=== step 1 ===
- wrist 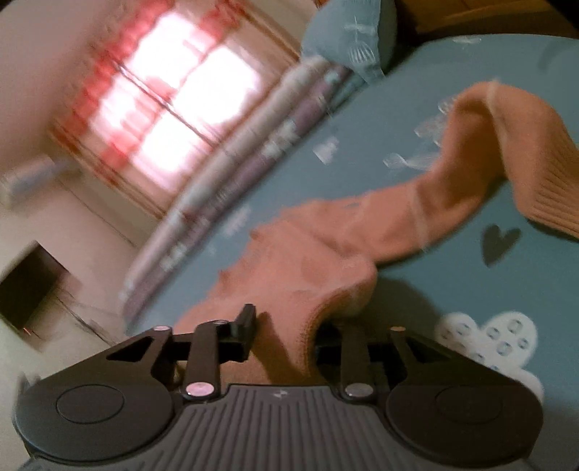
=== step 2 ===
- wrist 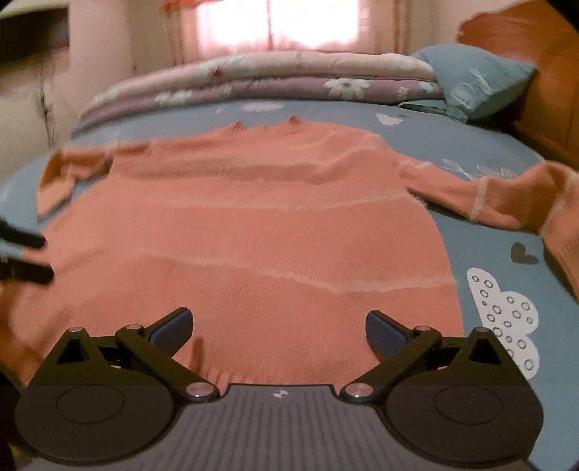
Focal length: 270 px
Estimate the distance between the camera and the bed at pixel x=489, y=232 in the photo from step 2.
230 mm
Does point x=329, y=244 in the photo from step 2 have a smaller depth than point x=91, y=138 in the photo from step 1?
Yes
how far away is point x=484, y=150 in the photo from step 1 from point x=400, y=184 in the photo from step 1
148 mm
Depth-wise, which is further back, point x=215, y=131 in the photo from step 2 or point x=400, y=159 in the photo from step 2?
Point x=215, y=131 in the photo from step 2
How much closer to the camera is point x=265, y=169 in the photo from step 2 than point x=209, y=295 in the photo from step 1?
267 mm
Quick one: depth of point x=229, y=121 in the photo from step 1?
2194 mm
